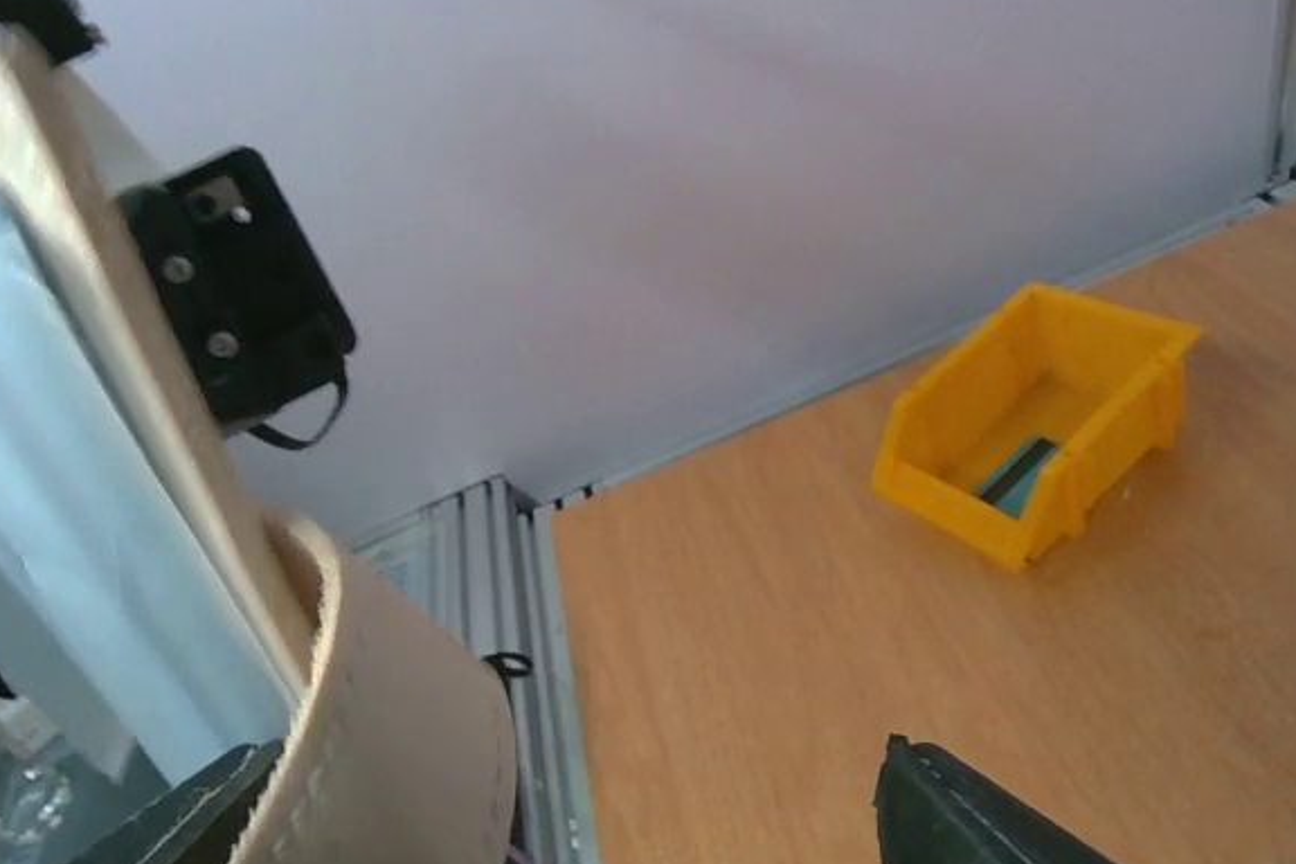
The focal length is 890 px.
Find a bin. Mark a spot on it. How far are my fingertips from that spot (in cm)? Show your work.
Where the fingertips would meet: at (586, 790), depth ≈ 9.5 cm
Bin: at (1027, 428), depth ≈ 62.6 cm
Ahead = object depth - fingertip depth = 62.6 - 9.5 = 53.1 cm
Right of the fingertips ≈ 31.7 cm
Down from the fingertips ≈ -6.8 cm
Straight-line distance = √(ahead² + right² + down²) = √(53.1² + 31.7² + (-6.8)²) = 62.2 cm
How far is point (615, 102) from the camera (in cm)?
63.3
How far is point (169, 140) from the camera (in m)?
0.613
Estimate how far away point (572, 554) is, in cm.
74.1
